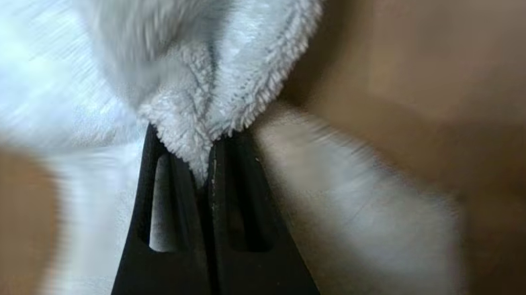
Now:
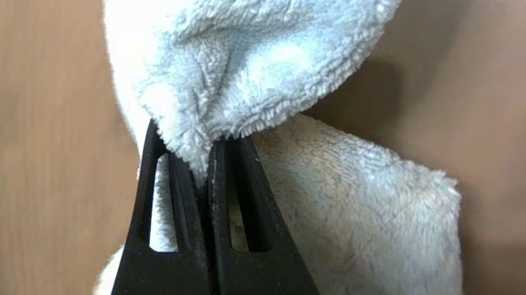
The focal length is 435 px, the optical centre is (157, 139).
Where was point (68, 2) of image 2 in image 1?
out of view
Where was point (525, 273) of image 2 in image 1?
out of view
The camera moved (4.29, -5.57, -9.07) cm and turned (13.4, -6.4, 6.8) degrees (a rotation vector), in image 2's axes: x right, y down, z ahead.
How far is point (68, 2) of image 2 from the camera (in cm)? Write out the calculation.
Match in image 1: out of view, so can't triangulate
Depth by eye ≈ 18.6 cm
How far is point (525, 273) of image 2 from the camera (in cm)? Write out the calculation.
Match in image 1: out of view, so can't triangulate
Depth by eye ≈ 11.9 cm
